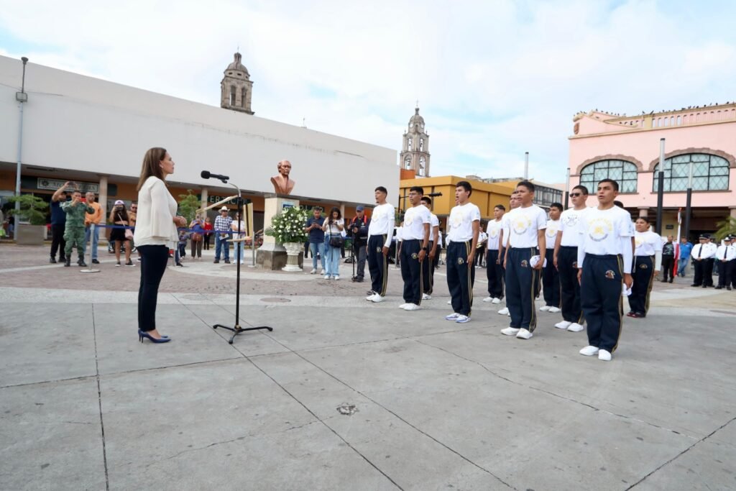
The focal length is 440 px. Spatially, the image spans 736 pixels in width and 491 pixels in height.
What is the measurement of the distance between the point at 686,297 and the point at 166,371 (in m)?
12.8

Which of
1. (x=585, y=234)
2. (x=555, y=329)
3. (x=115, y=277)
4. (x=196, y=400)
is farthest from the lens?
(x=115, y=277)

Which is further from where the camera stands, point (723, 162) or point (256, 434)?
point (723, 162)

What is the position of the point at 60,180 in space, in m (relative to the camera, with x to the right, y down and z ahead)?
(-20.22, -4.29, 28.97)

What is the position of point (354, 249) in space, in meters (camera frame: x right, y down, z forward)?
(-0.34, 0.11, 11.16)

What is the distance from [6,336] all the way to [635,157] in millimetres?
37293

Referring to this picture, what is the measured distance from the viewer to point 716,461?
2438 millimetres

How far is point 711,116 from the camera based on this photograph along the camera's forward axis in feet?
99.0

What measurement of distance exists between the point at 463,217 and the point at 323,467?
15.1ft

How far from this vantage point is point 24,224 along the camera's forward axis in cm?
1873

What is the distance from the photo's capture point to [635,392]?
3463 mm

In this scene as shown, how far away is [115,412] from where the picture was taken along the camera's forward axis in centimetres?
272

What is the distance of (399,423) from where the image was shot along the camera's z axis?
9.00 feet

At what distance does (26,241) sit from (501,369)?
21.6 m

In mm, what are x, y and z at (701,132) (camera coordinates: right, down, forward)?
(22753, -7691, 30078)

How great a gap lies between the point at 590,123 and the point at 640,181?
600cm

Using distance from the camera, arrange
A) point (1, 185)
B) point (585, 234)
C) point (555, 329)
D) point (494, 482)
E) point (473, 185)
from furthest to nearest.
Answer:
point (473, 185), point (1, 185), point (555, 329), point (585, 234), point (494, 482)

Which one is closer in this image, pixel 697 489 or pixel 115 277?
pixel 697 489

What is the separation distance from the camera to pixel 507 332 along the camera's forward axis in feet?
17.5

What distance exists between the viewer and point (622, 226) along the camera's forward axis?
4609 mm

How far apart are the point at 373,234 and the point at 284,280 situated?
9.04 ft

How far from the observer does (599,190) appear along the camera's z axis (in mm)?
4797

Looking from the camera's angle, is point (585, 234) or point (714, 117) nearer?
point (585, 234)
